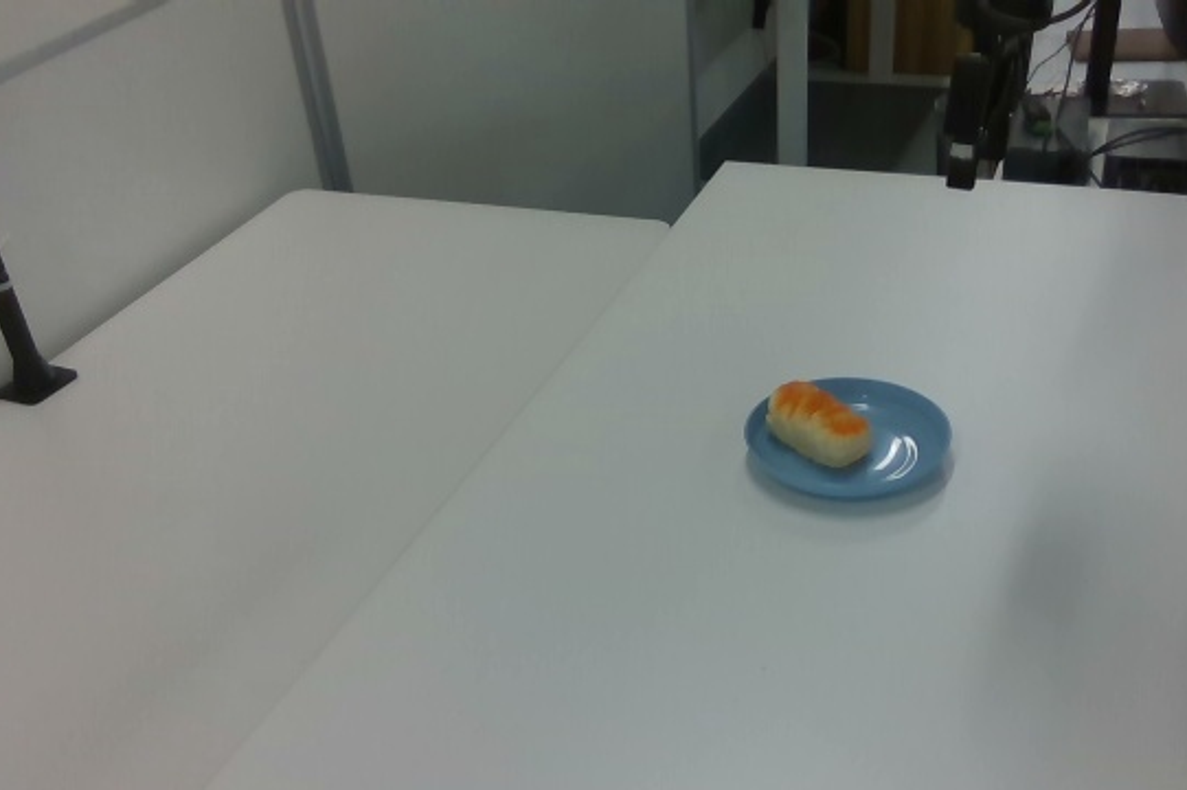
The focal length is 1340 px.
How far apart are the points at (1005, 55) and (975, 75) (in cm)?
5.8
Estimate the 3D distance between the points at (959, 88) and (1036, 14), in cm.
7.8
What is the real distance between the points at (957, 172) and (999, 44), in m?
0.095
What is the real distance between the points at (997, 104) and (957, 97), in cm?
4.0
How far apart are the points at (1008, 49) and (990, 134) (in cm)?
9.4
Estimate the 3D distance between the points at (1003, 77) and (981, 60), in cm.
4.4
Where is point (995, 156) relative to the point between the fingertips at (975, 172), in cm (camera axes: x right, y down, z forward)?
2.4, -2.1, 3.1
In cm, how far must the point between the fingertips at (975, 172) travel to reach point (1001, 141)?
4.7
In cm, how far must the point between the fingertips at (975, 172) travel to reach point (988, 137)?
4.7
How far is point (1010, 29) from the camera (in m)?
0.987
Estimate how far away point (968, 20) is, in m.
0.997
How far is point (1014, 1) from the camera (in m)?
0.976
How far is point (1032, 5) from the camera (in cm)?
98.0
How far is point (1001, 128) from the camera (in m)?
1.098
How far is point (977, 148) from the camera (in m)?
1.022
